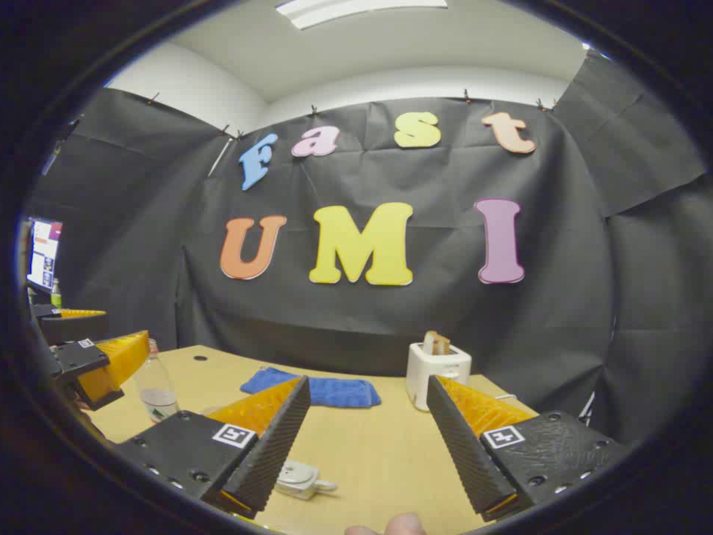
Operator: which is nearer, the table at (x=379, y=445) or the spot at (x=443, y=386)
Tell me briefly.
Robot: The nearer one is the spot at (x=443, y=386).
Operator: which is nearer, the spot at (x=504, y=217) or the spot at (x=396, y=446)
Tell me briefly.
Robot: The nearer one is the spot at (x=396, y=446).
Operator: which is nearer, the spot at (x=380, y=405) or the spot at (x=177, y=336)
Tell me briefly.
Robot: The nearer one is the spot at (x=380, y=405).
